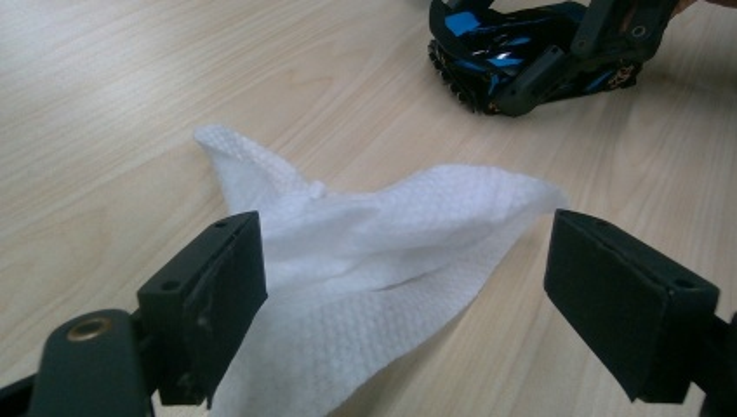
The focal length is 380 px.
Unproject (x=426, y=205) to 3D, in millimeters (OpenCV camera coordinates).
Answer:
(18, -1, 118)

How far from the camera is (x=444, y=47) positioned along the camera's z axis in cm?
20.5

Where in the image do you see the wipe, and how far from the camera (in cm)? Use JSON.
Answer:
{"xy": [365, 261], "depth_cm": 13.6}

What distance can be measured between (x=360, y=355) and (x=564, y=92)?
0.680ft

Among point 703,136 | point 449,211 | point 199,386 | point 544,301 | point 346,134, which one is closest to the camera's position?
point 199,386

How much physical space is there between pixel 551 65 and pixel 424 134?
0.072 meters

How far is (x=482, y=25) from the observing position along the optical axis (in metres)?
0.214

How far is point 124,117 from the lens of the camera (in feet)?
0.610

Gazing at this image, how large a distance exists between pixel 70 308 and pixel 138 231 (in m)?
0.035

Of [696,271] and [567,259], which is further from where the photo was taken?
[696,271]

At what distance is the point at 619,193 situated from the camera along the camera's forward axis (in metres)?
0.194

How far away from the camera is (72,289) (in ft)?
0.449

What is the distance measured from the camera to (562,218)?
0.087 meters

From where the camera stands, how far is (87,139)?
0.575 ft

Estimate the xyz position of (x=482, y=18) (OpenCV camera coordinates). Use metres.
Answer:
(0.066, -0.112, 0.219)

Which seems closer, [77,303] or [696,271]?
[77,303]

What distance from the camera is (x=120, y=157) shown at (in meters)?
0.172

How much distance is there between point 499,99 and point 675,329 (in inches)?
6.48
